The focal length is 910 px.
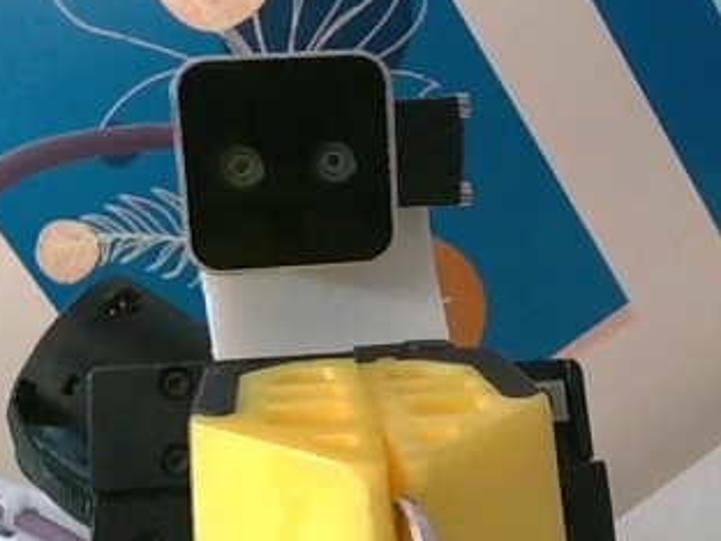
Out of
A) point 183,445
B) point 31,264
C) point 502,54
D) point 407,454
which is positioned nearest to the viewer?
point 407,454

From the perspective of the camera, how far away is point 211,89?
180mm

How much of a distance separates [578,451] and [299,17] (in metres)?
0.629

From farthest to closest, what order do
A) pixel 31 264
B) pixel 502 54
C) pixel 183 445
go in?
pixel 502 54
pixel 31 264
pixel 183 445

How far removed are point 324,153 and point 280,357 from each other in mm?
42

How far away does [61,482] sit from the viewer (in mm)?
270

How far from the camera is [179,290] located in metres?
0.751

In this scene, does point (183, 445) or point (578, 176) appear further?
point (578, 176)

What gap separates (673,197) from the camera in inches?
32.27

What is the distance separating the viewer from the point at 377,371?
14.7cm

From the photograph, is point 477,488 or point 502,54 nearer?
point 477,488

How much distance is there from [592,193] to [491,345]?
0.163 metres

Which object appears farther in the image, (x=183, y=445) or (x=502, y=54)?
(x=502, y=54)

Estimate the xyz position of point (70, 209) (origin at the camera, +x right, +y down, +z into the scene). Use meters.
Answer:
(-0.231, -0.048, 0.732)

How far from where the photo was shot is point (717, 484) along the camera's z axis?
722 mm

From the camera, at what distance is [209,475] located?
116 millimetres

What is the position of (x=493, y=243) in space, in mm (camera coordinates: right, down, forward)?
(116, -23, 794)

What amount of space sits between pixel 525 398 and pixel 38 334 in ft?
2.219

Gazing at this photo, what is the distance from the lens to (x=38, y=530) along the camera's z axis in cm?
31.8

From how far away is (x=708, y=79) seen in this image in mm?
816

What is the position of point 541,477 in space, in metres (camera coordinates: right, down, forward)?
(0.023, 0.027, 0.115)

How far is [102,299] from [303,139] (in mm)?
107

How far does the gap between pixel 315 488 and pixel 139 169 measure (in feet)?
2.185
